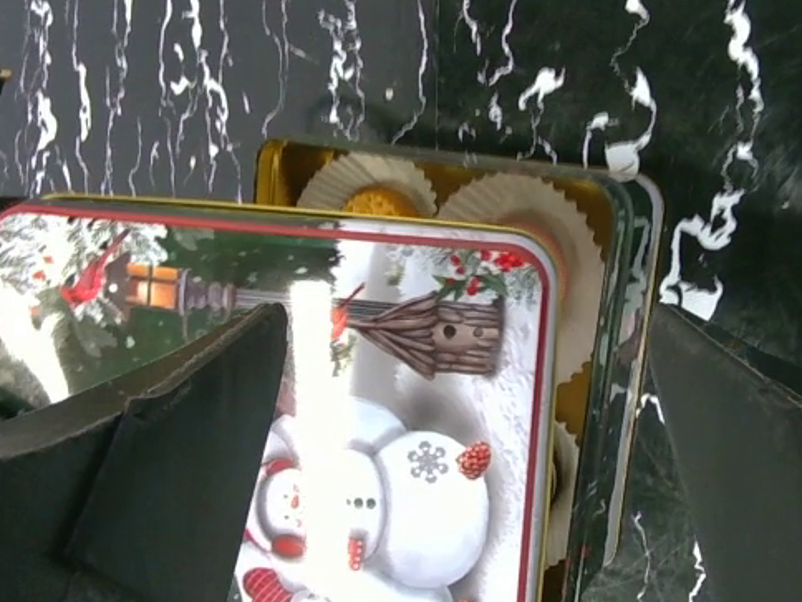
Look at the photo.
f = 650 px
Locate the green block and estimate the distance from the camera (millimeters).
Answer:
I can't tell, because I don't see any green block.
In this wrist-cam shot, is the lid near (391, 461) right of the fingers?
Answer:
No.
